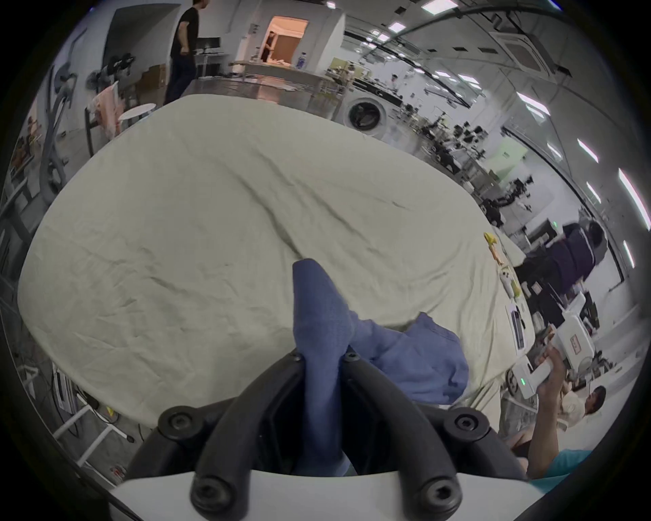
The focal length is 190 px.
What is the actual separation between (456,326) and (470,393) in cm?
18.3

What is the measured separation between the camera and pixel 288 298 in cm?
26.9

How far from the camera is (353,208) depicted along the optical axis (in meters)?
0.432

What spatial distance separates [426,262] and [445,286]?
0.266 feet

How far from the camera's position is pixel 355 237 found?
15.12 inches

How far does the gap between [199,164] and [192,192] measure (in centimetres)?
9.7

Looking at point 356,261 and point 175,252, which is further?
point 356,261

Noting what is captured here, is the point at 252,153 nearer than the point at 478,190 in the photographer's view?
Yes

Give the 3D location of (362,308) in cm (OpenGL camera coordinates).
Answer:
(6.1, -7.8, -31.0)

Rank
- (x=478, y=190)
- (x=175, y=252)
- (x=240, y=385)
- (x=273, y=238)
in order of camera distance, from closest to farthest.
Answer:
(x=240, y=385)
(x=175, y=252)
(x=273, y=238)
(x=478, y=190)

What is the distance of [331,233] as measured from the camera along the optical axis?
1.198 feet

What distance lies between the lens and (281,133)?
523 millimetres

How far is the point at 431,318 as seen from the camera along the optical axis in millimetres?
339

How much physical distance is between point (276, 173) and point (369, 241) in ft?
0.840

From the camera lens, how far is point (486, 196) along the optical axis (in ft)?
12.790

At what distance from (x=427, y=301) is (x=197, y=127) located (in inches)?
31.08

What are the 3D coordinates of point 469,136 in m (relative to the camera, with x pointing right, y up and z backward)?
(3.501, 3.051, -3.170)

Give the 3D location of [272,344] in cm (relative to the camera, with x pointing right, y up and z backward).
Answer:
(-7.0, -10.8, -23.0)

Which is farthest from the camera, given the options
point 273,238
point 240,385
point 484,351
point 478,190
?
point 478,190

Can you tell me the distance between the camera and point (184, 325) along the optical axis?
19.3 cm

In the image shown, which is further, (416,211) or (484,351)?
(416,211)

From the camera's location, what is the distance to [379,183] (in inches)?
21.82

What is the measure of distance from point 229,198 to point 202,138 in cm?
27.4
